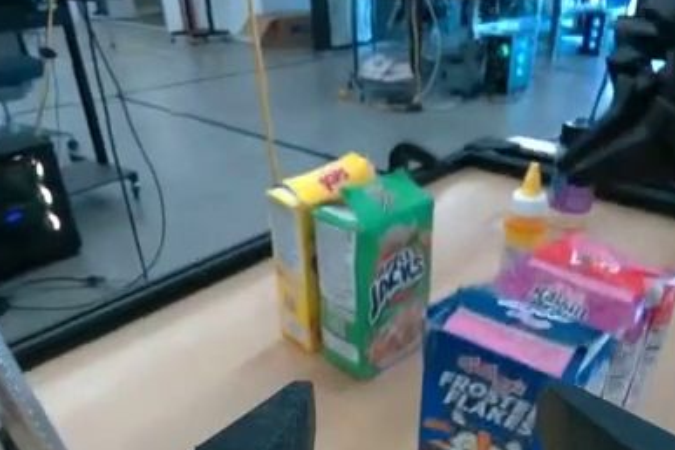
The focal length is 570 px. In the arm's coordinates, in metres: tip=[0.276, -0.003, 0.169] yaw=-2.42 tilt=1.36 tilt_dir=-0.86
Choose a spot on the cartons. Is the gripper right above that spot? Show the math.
Cartons: pixel (489, 419)
Going straight down, the gripper lands: below the picture
Offset right in the picture ≈ 0.046 m
Offset up in the picture ≈ 0.099 m
Picture right, in the arm's axes = (cos(yaw), sin(yaw)) = (cos(-2.42), sin(-2.42)) = (-0.751, -0.661)
Picture up, in the arm's axes = (-sin(yaw), cos(yaw)) = (0.661, -0.751)
Move = offset right · picture right + offset up · picture up = 0.046 · (-0.751, -0.661) + 0.099 · (0.661, -0.751) = (0.031, -0.105) m
Target = tip + move = (0.276, -0.003) + (0.031, -0.105) = (0.307, -0.108) m
Distance to move = √(0.031² + (-0.105)²) = 0.109 m
Lined up (within 0.02 m)? 0.109 ≥ 0.02, so no
